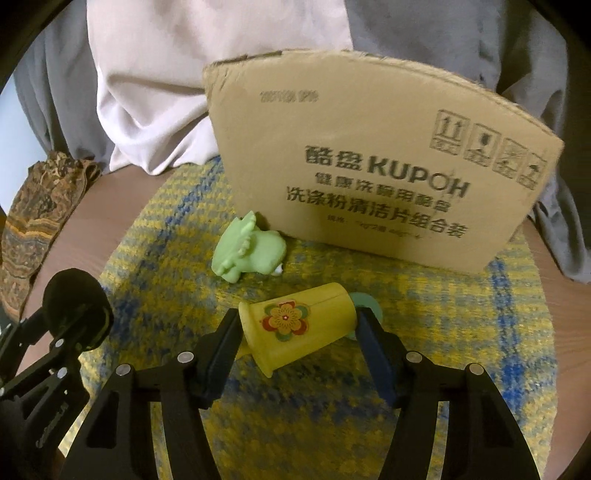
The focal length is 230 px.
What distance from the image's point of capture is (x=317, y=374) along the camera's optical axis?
136 mm

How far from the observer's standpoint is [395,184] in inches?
4.92

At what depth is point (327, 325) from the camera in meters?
0.107

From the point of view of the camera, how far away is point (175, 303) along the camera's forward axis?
0.172 m

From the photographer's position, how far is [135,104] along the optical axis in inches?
8.98

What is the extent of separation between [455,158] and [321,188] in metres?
0.088

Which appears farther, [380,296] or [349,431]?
[380,296]

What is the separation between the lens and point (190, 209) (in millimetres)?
245

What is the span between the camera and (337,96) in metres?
0.094

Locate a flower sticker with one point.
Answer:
[299,326]

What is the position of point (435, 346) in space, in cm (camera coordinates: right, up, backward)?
(10.2, -6.9, -13.8)

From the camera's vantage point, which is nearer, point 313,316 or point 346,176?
point 313,316

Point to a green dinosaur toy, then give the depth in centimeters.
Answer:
(249,254), 16.3 centimeters

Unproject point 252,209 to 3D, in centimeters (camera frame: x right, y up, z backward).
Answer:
(-3.9, 3.7, -18.5)

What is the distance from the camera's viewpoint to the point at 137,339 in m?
0.151

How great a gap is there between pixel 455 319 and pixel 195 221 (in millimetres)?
268

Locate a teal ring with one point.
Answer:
[365,301]

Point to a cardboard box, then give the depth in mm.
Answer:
(369, 177), 128 mm

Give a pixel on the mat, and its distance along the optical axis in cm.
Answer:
(461,314), 14.9 cm

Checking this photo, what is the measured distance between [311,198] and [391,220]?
58 mm

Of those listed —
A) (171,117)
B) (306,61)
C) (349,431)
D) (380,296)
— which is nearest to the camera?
(306,61)

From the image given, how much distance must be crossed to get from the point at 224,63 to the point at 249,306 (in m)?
0.138
